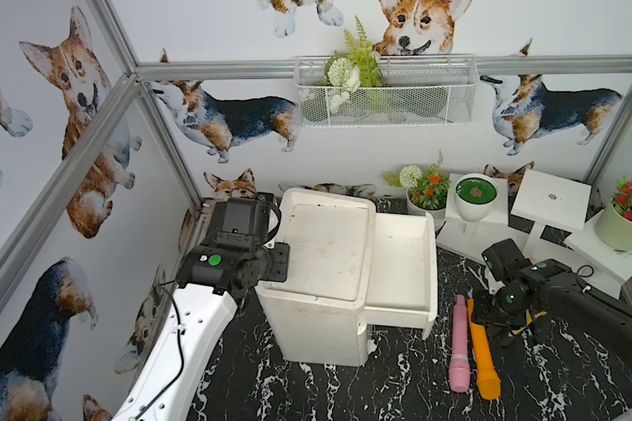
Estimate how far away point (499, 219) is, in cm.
98.2
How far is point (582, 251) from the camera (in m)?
0.91
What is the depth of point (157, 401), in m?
0.41
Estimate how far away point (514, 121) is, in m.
1.09
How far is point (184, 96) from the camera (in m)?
1.00
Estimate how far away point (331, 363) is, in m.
0.91
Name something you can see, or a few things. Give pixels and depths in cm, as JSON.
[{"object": "white cup green inside", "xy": [475, 195], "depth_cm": 92.6}, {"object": "green pot red flowers", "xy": [623, 225], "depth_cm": 84.4}]
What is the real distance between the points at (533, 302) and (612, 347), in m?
0.14
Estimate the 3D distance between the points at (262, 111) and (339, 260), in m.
0.49
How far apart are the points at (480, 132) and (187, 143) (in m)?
0.80
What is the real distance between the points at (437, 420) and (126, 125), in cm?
94.2
